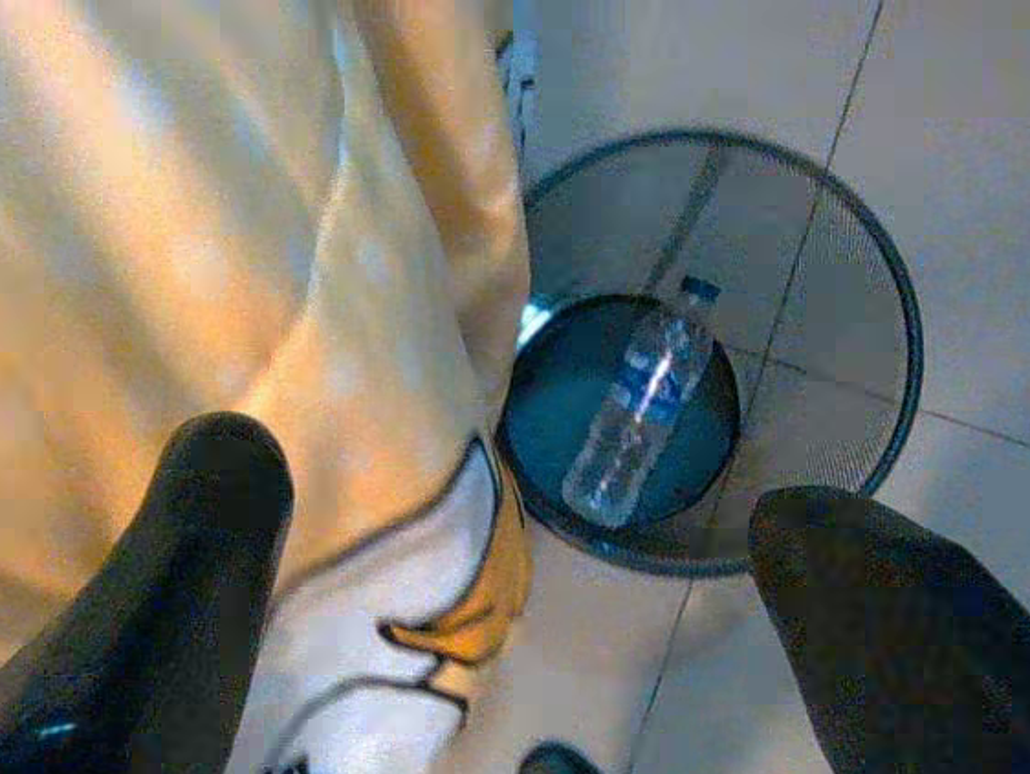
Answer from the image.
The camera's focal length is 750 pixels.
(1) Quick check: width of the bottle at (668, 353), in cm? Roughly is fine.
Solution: 5 cm
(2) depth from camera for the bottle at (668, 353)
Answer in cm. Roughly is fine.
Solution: 56 cm
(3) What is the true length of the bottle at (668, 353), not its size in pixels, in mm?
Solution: 201 mm
